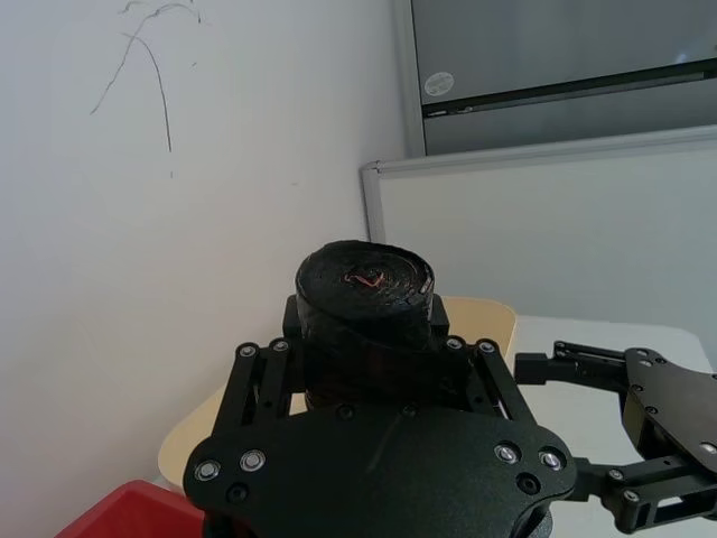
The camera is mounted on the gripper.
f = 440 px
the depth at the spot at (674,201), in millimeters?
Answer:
677
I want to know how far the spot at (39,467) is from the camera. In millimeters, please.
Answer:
348
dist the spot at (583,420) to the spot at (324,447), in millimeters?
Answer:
419
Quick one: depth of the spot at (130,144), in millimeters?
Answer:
417
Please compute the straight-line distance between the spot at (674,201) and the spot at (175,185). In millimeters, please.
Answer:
715
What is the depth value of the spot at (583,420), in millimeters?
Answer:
437
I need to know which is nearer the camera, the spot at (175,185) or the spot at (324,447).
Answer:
spot at (324,447)
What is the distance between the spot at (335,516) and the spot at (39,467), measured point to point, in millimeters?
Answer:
376
